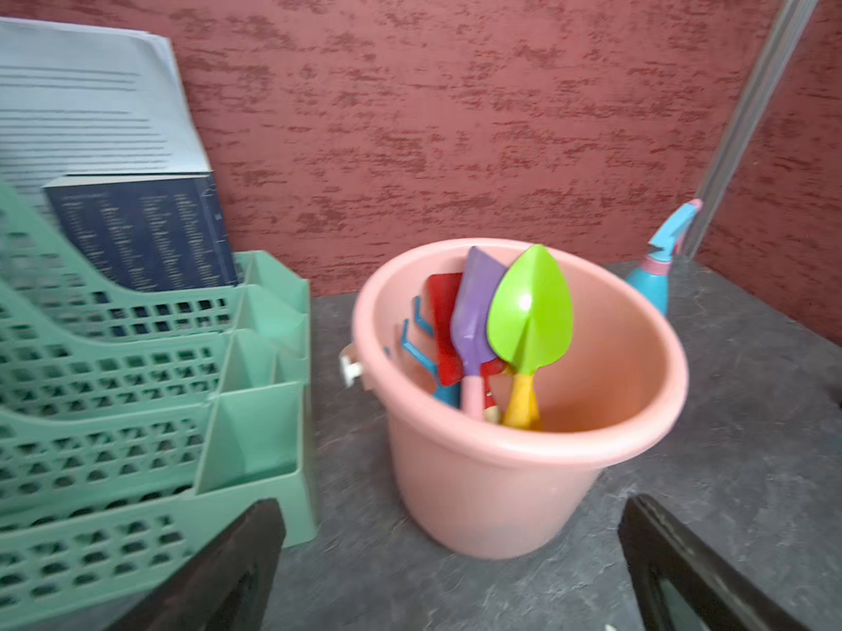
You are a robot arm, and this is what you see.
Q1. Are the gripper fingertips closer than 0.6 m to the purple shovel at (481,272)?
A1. Yes

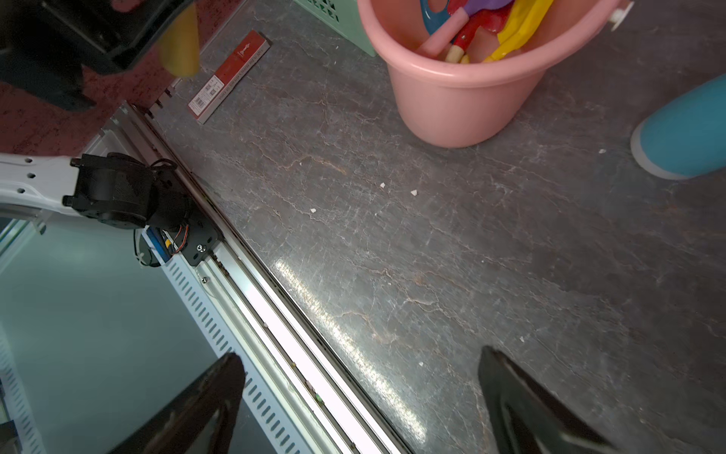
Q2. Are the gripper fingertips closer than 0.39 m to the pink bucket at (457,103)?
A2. Yes

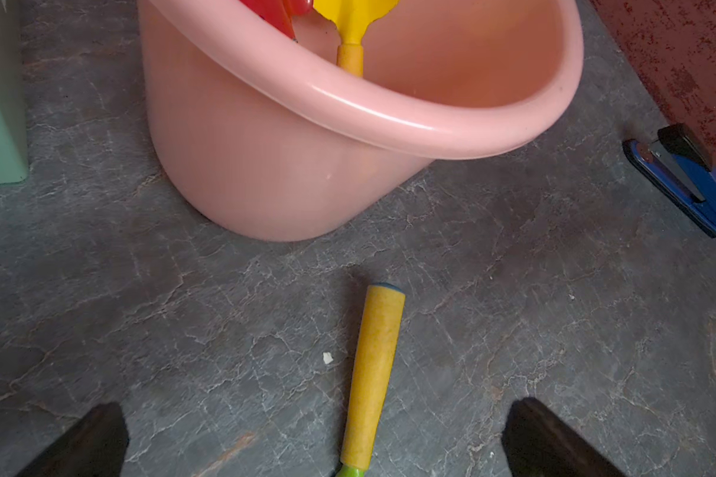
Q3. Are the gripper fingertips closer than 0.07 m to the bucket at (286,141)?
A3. No

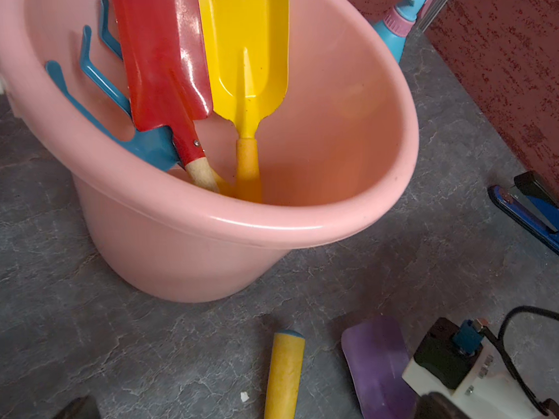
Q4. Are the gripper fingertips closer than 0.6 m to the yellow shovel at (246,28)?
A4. Yes

